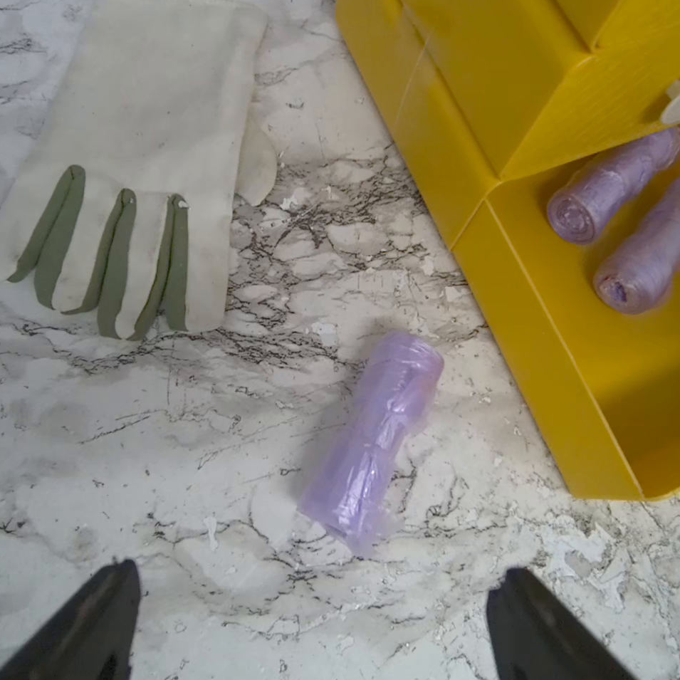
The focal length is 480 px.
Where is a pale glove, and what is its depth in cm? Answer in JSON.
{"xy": [137, 139], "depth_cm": 32.3}
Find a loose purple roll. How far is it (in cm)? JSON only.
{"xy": [374, 441], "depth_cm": 24.4}
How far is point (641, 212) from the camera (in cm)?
32.9
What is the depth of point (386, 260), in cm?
31.5
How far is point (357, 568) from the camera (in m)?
0.254
